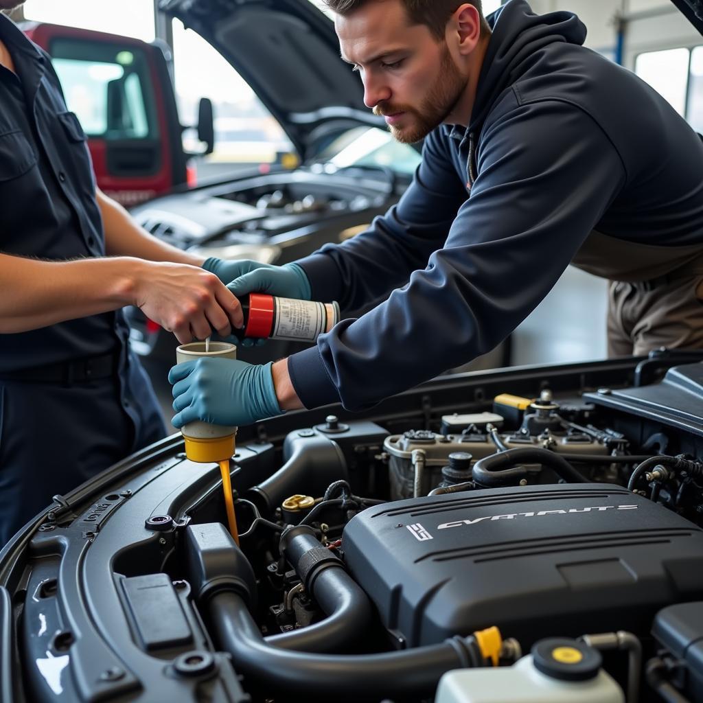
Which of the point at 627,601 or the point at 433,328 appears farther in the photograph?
the point at 433,328

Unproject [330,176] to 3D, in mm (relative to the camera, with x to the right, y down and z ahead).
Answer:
(-118, -988, 4145)

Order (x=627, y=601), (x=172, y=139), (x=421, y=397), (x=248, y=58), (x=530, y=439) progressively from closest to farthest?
(x=627, y=601) < (x=530, y=439) < (x=421, y=397) < (x=248, y=58) < (x=172, y=139)

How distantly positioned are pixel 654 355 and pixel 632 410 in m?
0.40

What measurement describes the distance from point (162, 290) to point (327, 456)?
1.40 feet

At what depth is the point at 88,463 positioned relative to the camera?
5.08 feet

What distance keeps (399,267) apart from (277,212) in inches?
77.4

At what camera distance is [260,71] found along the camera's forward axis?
11.3 ft

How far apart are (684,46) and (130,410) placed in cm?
582

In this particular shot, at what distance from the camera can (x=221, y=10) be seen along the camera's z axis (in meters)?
2.97

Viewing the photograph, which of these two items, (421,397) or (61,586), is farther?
(421,397)

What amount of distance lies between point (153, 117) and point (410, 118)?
12.8 ft

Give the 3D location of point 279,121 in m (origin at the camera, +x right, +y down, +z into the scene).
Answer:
(-0.38, -1.21, 3.86)

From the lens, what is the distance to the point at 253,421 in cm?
119

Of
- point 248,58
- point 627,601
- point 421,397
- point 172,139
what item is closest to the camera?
point 627,601

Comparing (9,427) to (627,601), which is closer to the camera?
(627,601)

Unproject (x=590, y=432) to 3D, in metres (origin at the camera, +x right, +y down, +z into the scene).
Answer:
(0.47, 0.16, 1.44)

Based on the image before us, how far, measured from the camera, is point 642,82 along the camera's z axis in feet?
4.60

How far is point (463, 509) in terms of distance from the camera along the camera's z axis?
101cm

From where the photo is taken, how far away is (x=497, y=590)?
0.83 m

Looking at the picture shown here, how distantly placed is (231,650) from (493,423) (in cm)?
85

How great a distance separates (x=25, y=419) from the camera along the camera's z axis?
4.82 ft

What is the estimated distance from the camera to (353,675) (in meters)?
0.76
